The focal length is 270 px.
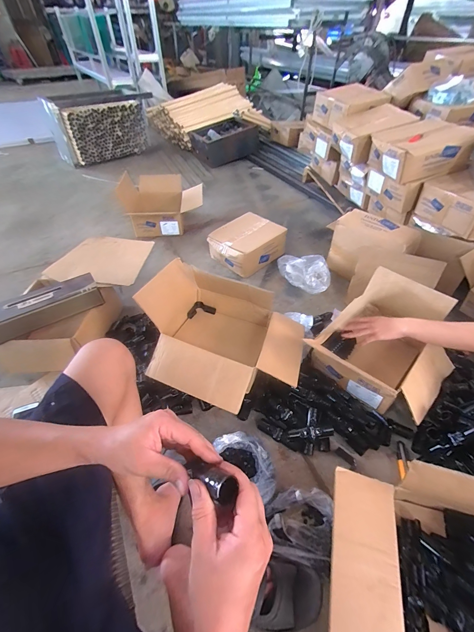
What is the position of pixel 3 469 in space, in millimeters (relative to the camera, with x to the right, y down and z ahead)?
(-308, 203, 361)

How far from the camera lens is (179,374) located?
799mm

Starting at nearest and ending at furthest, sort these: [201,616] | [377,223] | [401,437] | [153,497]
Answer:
1. [201,616]
2. [153,497]
3. [401,437]
4. [377,223]

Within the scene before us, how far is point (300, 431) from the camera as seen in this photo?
773 millimetres

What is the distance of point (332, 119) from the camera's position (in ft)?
5.16

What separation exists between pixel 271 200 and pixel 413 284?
4.148 ft

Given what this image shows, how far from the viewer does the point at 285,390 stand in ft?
2.83

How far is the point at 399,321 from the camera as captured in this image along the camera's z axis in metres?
0.80

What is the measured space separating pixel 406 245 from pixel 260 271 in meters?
0.61

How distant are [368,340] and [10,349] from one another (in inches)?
48.55

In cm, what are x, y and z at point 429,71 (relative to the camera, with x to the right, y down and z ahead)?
(114.3, -145.3, 160.0)

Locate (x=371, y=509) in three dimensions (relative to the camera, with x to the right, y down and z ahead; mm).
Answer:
(287, 412, 573)

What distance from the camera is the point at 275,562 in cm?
59.3

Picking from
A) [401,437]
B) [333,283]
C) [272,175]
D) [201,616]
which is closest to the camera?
[201,616]

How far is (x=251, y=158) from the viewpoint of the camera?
2389mm

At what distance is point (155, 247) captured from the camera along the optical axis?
60.12 inches

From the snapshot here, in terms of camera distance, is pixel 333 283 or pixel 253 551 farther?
pixel 333 283

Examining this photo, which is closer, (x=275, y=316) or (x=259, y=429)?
(x=259, y=429)

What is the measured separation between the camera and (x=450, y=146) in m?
1.12

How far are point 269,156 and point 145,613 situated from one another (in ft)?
8.92

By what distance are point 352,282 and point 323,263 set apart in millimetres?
150

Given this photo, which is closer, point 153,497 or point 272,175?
point 153,497

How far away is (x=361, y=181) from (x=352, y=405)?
4.097ft
